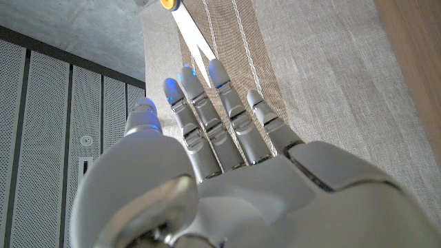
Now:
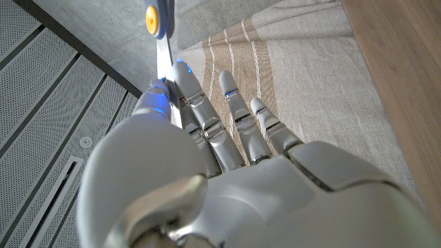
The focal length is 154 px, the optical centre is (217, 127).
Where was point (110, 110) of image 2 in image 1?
[95, 101]
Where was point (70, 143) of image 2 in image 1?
[72, 147]
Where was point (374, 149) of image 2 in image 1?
[369, 64]
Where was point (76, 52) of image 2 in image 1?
[24, 48]
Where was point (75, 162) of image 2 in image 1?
[86, 162]
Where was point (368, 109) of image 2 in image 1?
[362, 20]
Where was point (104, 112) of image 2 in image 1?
[89, 106]
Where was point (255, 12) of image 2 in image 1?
out of view
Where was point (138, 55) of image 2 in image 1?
[96, 29]
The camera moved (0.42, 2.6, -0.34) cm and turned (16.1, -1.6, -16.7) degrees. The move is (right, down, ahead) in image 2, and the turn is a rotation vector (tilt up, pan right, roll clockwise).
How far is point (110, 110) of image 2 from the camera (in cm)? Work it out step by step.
Same point in image 1: (95, 101)
Lens distortion: small
With the camera's turn undone = (95, 101) rotated by (-16.1, 1.6, 16.7) degrees = (112, 113)
Shift in y = 113 − 110 = 3 px, too small to triangulate
Depth ≈ 126.6 cm
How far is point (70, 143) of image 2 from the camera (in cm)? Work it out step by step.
Same point in image 1: (72, 147)
Lens distortion: small
With the camera's turn undone = (72, 147) rotated by (-16.1, 1.6, 16.7) degrees = (69, 148)
Shift in y = 148 − 143 = 5 px, too small to triangulate
Depth ≈ 102.6 cm
